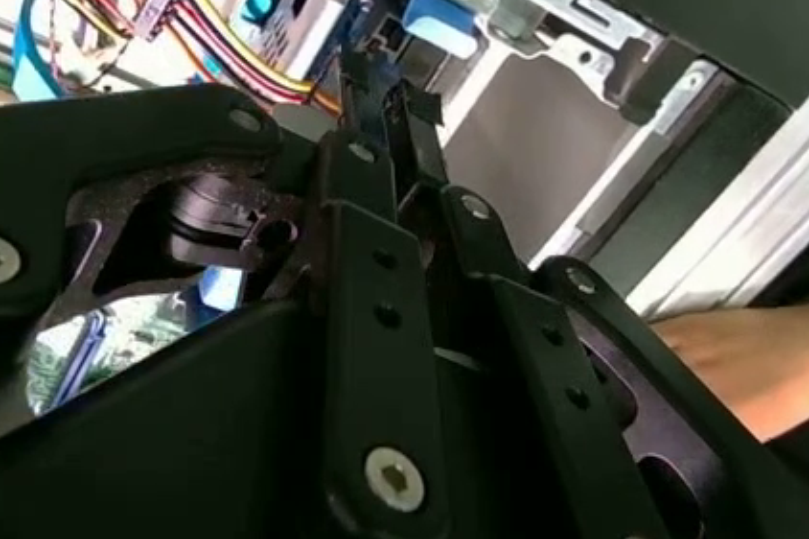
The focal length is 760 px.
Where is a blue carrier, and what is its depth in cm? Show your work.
Location: (418, 20)
Edge pixels: (407, 3), (476, 39)
Span in pixels = √((476 − 407)² + (39 − 3)²) = 78 px
Actual span ≈ 1.8 cm
Depth = focal length × actual span ÷ span in pixels = 760 × 1.8 ÷ 78 = 17.5 cm
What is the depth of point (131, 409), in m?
0.066
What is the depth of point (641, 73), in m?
0.174
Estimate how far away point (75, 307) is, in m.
0.096
